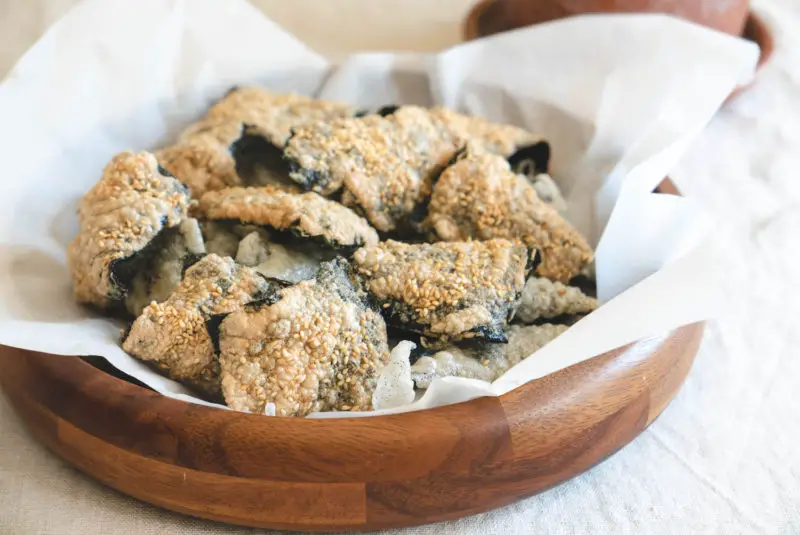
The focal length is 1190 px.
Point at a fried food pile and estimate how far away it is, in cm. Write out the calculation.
Position in the image: (332, 251)
Opposite edges: (68, 255), (592, 251)
Apparent size = sqrt((592 - 68)^2 + (255 - 251)^2) = 524 px
Physical size ≈ 19.5 cm
Depth = focal length * physical size / apparent size = 1190 * 19.5 / 524 = 44.3 cm
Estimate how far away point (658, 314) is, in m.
0.410
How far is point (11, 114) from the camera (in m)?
0.484
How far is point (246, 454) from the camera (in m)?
0.372
